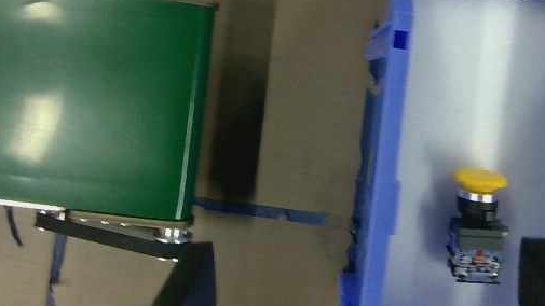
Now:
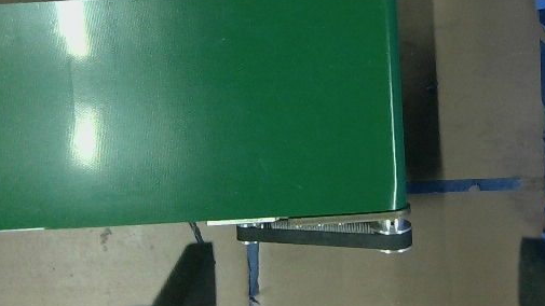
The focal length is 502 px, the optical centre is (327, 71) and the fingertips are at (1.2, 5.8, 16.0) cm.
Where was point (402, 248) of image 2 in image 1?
[175, 257]
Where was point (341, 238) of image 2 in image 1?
[122, 239]
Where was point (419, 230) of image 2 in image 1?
[223, 248]
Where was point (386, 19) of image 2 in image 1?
[199, 39]
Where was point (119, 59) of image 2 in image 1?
out of view
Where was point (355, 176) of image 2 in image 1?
[144, 181]
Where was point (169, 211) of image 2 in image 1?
out of view
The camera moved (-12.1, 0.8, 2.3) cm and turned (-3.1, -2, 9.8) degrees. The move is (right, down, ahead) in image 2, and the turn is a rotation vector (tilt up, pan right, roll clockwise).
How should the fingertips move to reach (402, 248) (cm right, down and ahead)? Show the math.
Match in image 1: (175, 257)
Lens distortion: small
Without the rotation = (175, 257) rotated by (3.1, 2, -9.8) degrees = (227, 246)
Parallax in x = 227 - 402 = -175 px
Pixels from centre = 227 - 327 = -100 px
Depth = (focal length * move right - pixels from centre * move ahead) / parallax = (502 * (-12.1) - (-100) * 2.3) / (-175) = (-6074.2 - (-230)) / (-175) = -5844.2 / (-175) = 33.4 cm
Right of the camera = (x - centre x) * depth / focal length = (402 - 327) * 33.4 / 502 = 5.0 cm
Down from the camera = (y - centre y) * depth / focal length = (248 - 71) * 33.4 / 502 = 11.8 cm
Offset = (right, down, depth) - fingertips = (5.0, 11.8, 33.4) - (1.2, 5.8, 16.0) = (3.8, 6.0, 17.4) cm
Would closing now pinch that exact spot? no
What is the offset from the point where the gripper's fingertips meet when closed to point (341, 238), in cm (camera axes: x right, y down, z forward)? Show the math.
Match in image 1: (122, 239)
Lens distortion: small
Without the rotation = (122, 239) rotated by (3.1, 2, -9.8) degrees = (174, 237)
Parallax in x = 174 - 341 = -167 px
Pixels from centre = 174 - 327 = -153 px
Depth = (focal length * move right - pixels from centre * move ahead) / parallax = (502 * (-12.1) - (-153) * 2.3) / (-167) = (-6074.2 - (-351.9)) / (-167) = -5722.3 / (-167) = 34.3 cm
Right of the camera = (x - centre x) * depth / focal length = (341 - 327) * 34.3 / 502 = 1.0 cm
Down from the camera = (y - centre y) * depth / focal length = (238 - 71) * 34.3 / 502 = 11.4 cm
Offset = (right, down, depth) - fingertips = (1.0, 11.4, 34.3) - (1.2, 5.8, 16.0) = (-0.2, 5.6, 18.3) cm
Would closing now pinch that exact spot? no
